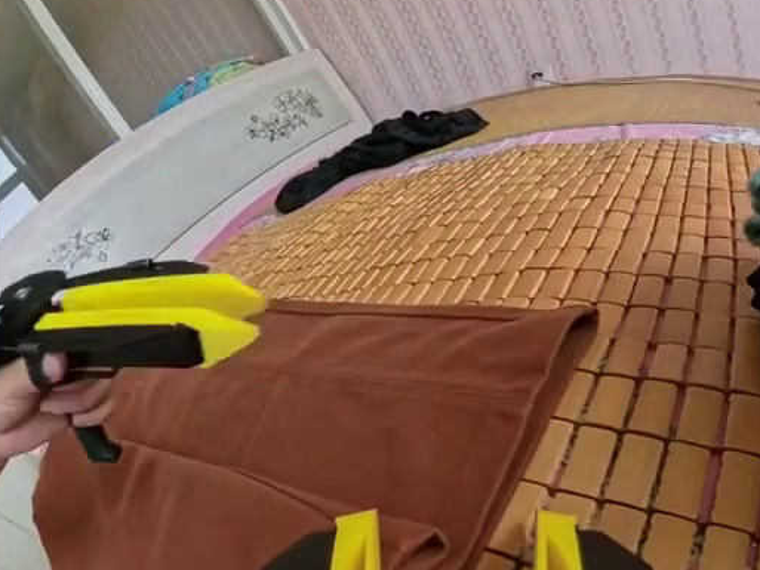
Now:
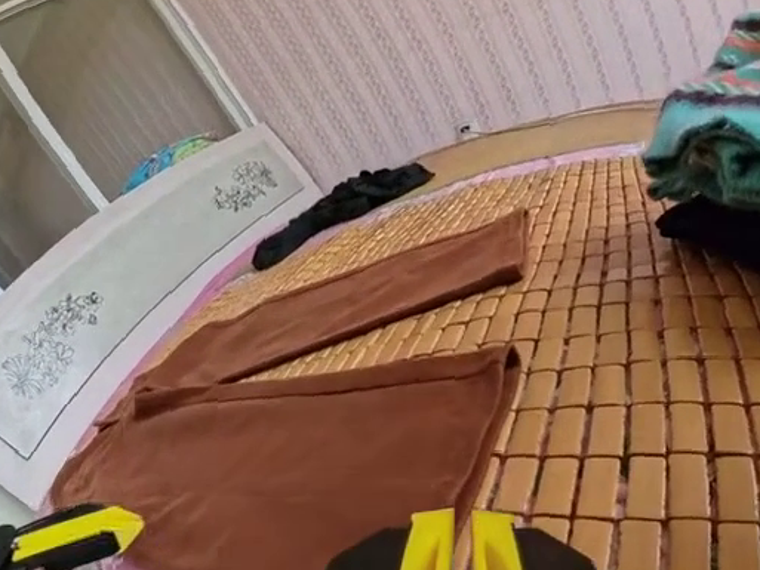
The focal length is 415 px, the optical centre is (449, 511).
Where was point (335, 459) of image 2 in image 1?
out of view
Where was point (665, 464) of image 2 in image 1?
out of view
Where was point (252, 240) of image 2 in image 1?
[282, 177]
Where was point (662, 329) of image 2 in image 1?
[707, 519]
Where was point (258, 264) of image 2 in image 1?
[280, 206]
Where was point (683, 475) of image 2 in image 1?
out of view
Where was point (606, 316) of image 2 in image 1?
[628, 457]
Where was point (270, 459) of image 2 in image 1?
[181, 545]
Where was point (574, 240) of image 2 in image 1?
[622, 268]
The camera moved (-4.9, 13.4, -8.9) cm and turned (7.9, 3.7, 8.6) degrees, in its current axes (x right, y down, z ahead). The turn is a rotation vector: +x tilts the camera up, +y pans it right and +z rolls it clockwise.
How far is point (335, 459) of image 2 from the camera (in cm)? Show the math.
Same point in image 1: out of view, so can't triangulate
Depth ≈ 29.5 cm
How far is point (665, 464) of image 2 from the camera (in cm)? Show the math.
Same point in image 1: out of view, so can't triangulate
Depth ≈ 19.6 cm
